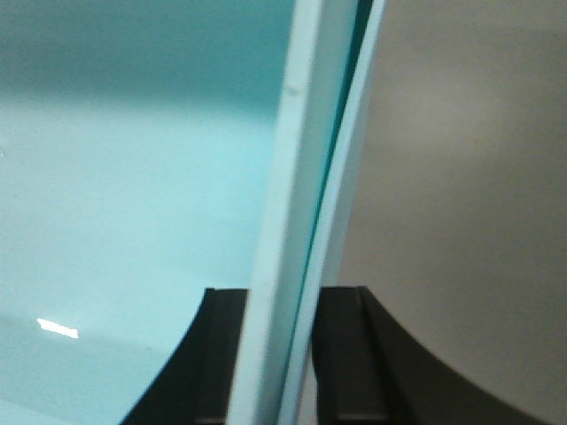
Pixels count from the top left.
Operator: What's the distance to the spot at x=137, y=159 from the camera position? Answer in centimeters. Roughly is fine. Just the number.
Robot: 21
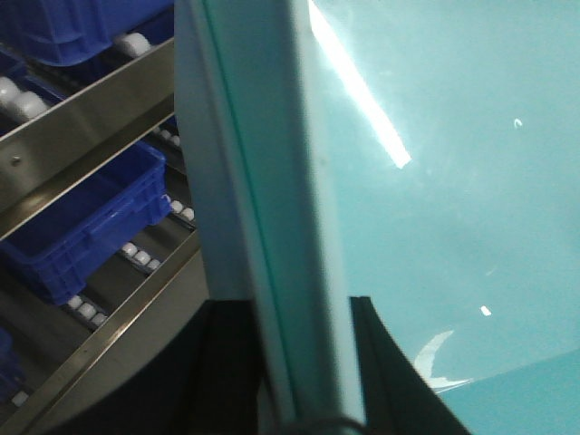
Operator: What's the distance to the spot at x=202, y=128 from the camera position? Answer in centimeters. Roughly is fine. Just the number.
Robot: 13
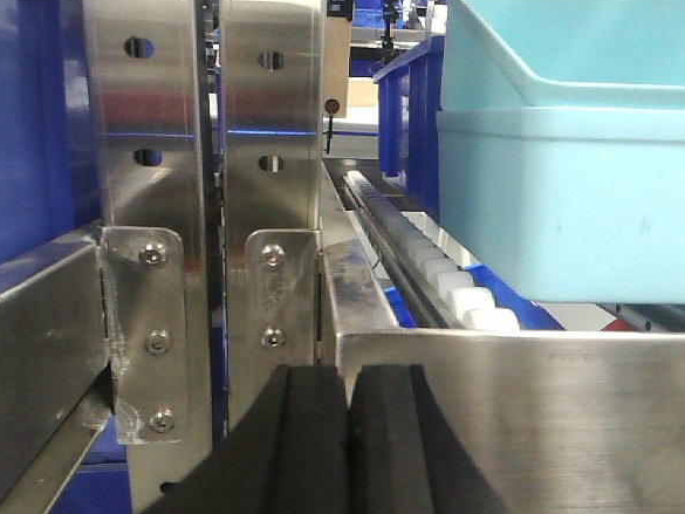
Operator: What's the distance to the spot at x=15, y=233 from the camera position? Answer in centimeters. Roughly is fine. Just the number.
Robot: 28
